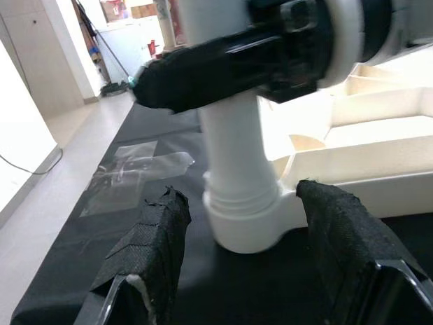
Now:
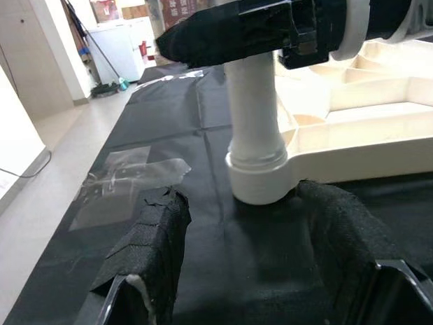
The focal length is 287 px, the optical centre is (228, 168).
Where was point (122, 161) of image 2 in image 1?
[130, 154]
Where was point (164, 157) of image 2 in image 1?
[169, 150]
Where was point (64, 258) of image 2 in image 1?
[75, 242]
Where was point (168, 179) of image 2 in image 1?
[173, 171]
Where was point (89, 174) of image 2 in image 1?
[99, 166]
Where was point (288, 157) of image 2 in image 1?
moved
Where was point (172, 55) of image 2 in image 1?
moved
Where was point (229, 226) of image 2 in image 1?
hidden
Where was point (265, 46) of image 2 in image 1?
moved
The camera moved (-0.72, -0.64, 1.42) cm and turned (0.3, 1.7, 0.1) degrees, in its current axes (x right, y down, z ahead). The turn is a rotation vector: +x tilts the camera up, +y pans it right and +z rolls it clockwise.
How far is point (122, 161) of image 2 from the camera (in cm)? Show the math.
Match in image 1: (130, 154)
Lens distortion: small
Without the rotation = (130, 154) rotated by (-0.3, -1.7, -0.1) degrees = (120, 156)
Disparity in y = 156 - 161 = -5 px, too small to triangulate
Estimated depth: about 34.6 cm
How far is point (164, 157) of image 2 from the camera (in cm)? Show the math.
Match in image 1: (169, 150)
Lens distortion: small
Without the rotation = (169, 150) rotated by (-0.3, -1.7, -0.1) degrees = (160, 152)
Disparity in y = 152 - 157 = -5 px, too small to triangulate
Estimated depth: about 34.1 cm
